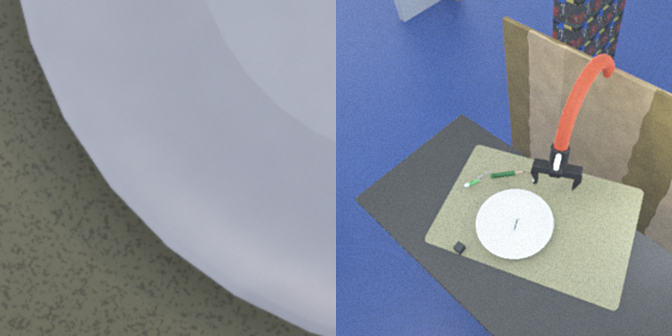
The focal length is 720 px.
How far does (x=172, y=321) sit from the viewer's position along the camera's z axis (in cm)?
20.7

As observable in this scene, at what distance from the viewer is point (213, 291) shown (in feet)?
0.687

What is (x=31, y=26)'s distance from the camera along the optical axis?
181 millimetres

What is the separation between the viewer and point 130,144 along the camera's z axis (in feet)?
0.614
